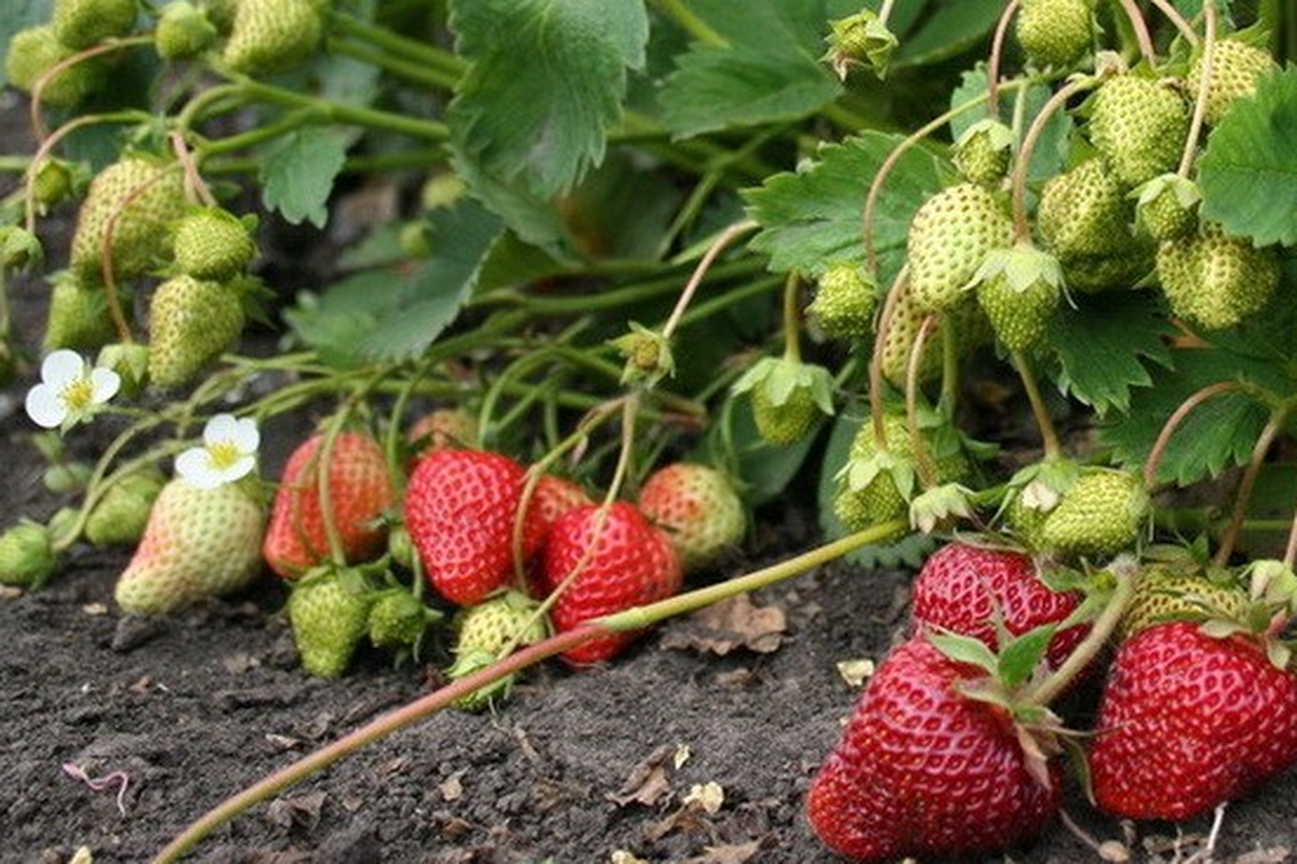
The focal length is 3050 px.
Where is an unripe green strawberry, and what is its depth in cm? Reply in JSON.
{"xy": [194, 547], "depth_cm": 57.7}
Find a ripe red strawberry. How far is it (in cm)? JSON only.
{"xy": [928, 768], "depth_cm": 46.7}
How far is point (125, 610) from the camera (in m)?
0.58
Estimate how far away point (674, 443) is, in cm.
61.7
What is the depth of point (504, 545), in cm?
55.3
